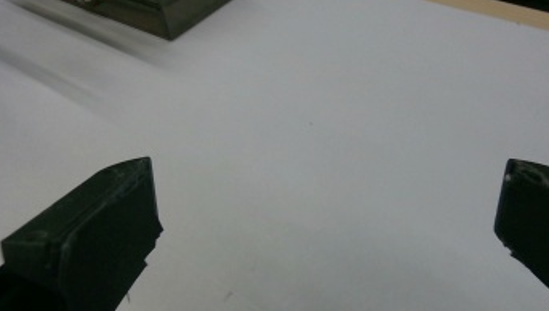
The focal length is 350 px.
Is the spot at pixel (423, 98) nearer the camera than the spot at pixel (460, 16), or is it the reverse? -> the spot at pixel (423, 98)
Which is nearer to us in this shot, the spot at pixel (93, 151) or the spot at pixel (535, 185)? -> the spot at pixel (535, 185)
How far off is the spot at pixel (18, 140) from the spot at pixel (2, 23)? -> approximately 20.1 cm
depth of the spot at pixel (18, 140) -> approximately 27.0 cm
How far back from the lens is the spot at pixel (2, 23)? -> approximately 38.6 cm
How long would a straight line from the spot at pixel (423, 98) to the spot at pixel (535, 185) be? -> approximately 22.9 cm
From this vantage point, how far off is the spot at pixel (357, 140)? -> approximately 25.6 cm
